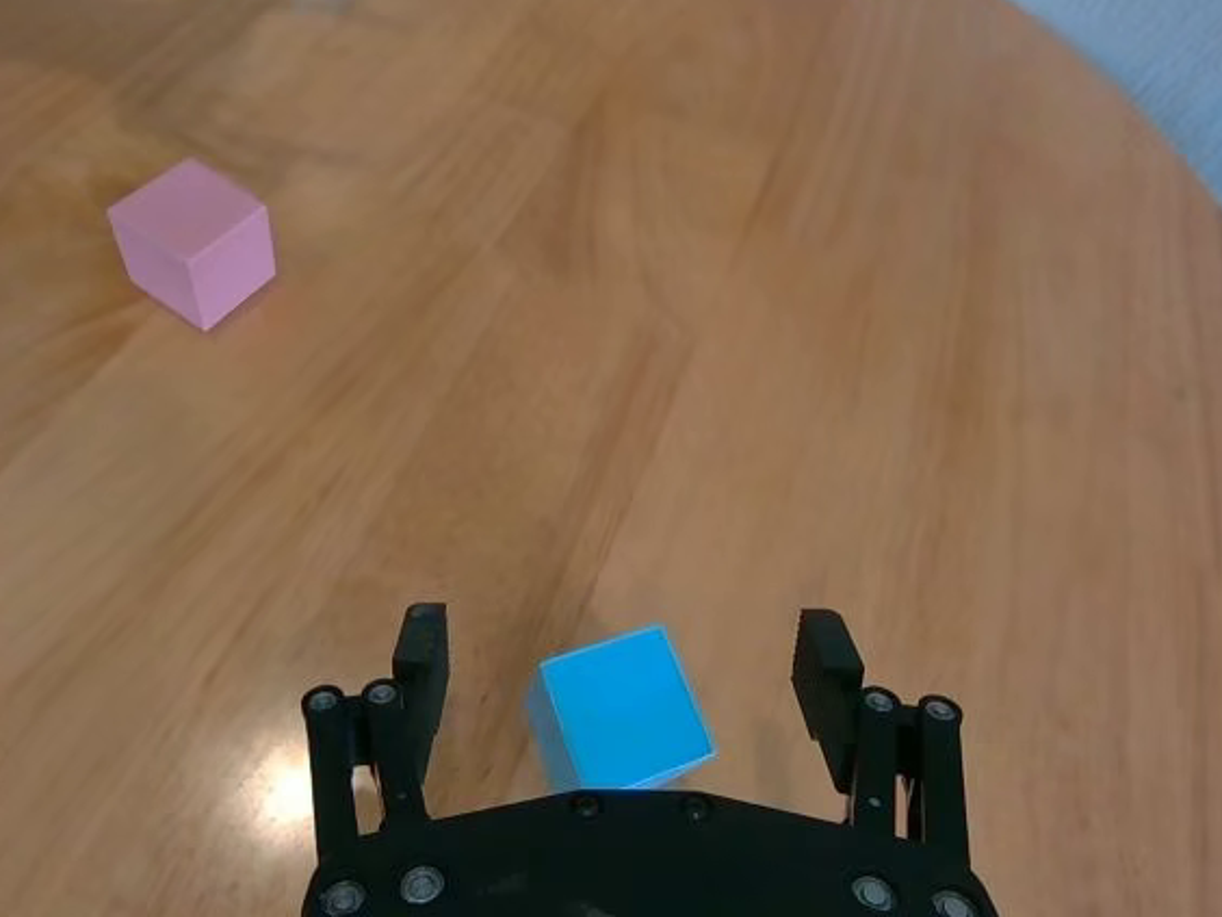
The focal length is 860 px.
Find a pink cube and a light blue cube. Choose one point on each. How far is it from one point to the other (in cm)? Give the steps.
Pink cube: at (196, 239), depth ~ 23.2 cm
Light blue cube: at (614, 709), depth ~ 18.3 cm
Difference across the image ~ 15.6 cm
Depth difference = 23.2 - 18.3 = 4.9 cm
Total distance = sqrt(difference across the image**2 + depth difference**2) = sqrt(15.6**2 + 4.9**2) = 16.4 cm
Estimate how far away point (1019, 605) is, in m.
0.249
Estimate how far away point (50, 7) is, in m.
0.317
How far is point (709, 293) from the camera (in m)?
0.298
